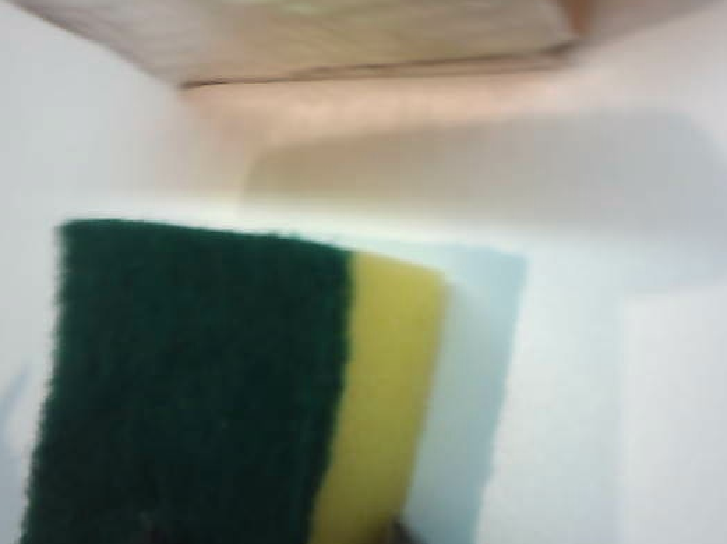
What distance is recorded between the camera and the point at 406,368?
96 mm

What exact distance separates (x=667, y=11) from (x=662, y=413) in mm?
53

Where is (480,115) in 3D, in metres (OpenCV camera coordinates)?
(0.018, -0.025, 0.101)

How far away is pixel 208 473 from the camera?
9.0 centimetres

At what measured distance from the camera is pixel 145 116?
0.515 feet

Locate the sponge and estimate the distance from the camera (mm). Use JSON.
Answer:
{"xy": [210, 426], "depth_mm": 91}

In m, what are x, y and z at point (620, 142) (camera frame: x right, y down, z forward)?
(0.035, -0.018, 0.088)

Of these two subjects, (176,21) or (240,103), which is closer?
(176,21)

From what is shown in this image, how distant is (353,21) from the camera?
0.298ft

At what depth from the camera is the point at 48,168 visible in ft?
0.605

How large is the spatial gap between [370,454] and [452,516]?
0.018m

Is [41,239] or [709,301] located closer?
[709,301]

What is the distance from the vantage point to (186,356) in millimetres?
95

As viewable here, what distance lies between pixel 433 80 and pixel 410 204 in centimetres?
2.1

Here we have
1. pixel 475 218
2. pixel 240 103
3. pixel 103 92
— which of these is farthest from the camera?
pixel 103 92

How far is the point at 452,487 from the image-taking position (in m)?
0.098

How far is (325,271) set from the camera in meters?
0.082

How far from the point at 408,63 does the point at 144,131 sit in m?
0.082
